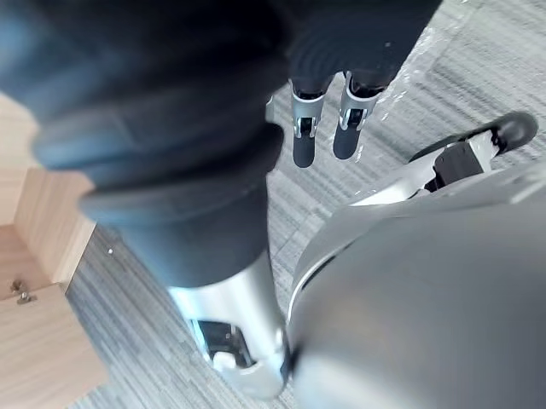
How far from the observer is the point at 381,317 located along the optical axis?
8.7 centimetres

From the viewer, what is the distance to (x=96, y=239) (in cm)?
100.7

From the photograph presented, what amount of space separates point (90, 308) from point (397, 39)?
135.9cm

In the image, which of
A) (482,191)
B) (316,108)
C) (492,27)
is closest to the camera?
(482,191)

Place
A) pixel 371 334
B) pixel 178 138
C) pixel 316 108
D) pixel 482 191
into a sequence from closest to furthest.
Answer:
pixel 178 138 < pixel 371 334 < pixel 482 191 < pixel 316 108

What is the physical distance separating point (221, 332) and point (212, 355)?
1.4cm

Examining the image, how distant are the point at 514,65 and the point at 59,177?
4.214ft

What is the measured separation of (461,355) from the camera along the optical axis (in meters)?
0.050

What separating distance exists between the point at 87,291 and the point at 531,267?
4.403 feet

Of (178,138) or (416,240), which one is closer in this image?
(178,138)

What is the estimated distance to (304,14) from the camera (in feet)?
0.216

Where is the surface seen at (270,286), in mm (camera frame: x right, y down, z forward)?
(1, 19, 68)

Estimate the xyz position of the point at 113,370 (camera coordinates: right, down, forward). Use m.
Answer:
(-0.641, 0.660, 1.089)

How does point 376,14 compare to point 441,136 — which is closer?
point 376,14

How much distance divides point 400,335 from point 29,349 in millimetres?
1203

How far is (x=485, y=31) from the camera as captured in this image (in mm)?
439

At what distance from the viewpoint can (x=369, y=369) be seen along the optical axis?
7.9 cm

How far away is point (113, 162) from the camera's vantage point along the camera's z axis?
4.5 cm

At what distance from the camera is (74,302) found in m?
1.139

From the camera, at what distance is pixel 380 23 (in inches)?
2.95

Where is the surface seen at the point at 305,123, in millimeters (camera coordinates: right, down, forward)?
(29, -65, 185)

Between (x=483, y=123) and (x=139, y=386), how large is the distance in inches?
52.93

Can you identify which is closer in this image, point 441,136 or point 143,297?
point 441,136
